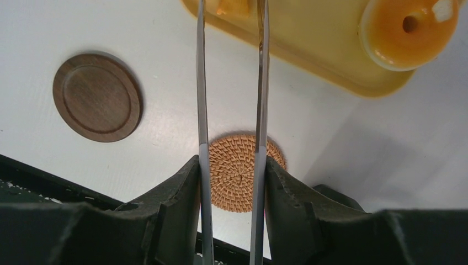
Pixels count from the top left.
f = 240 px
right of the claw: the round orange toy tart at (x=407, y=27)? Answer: yes
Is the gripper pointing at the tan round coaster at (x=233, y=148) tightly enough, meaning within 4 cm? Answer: no
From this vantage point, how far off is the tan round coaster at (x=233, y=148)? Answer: approx. 24.9 cm
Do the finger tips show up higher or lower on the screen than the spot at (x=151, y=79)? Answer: lower
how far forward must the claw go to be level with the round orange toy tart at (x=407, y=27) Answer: approx. 9.7 cm
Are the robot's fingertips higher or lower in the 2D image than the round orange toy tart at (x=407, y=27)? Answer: lower
